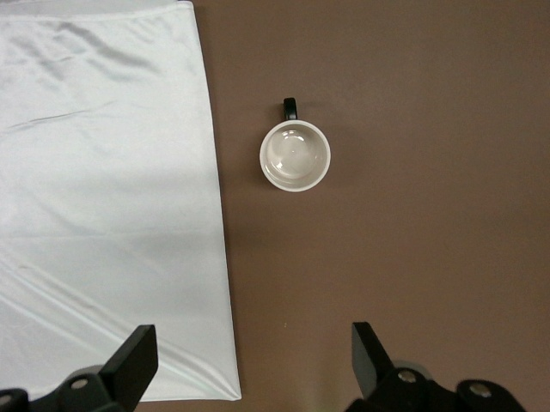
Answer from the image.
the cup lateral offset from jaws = 43 mm right
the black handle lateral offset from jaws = 31 mm right
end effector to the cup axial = 371 mm
